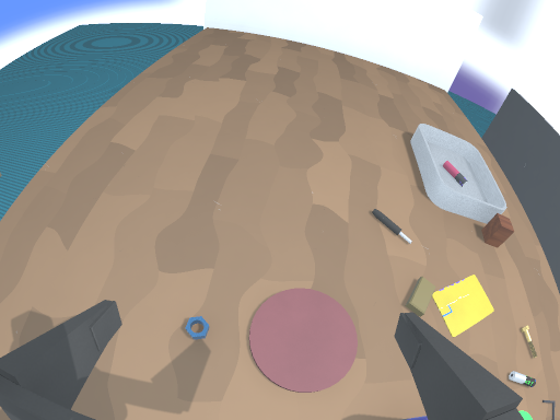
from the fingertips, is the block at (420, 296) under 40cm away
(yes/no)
Yes.

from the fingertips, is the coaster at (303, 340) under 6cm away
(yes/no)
No.

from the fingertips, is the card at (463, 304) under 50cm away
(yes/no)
Yes.

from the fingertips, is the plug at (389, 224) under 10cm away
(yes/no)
No.

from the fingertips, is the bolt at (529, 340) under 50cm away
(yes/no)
Yes.

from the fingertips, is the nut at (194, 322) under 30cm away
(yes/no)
Yes.

